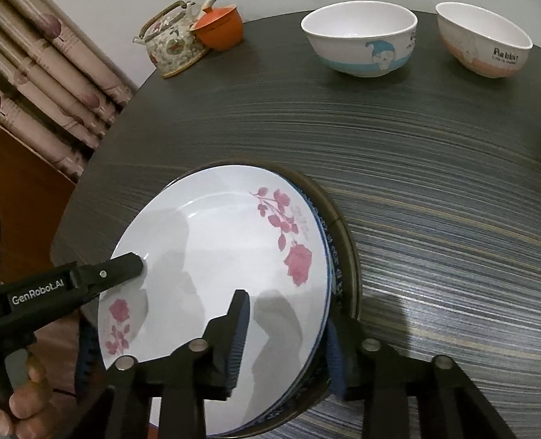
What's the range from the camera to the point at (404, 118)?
Approx. 17.4 centimetres
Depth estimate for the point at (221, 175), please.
Approx. 16.6 centimetres
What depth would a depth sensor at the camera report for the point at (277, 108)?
Approx. 23.2 centimetres
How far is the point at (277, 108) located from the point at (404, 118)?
Approx. 12.1 centimetres
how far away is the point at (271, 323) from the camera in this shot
Approx. 13.0 centimetres
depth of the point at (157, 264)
Approx. 18.3 centimetres
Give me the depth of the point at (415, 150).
Approx. 15.9 centimetres
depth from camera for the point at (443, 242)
Approx. 12.7 centimetres
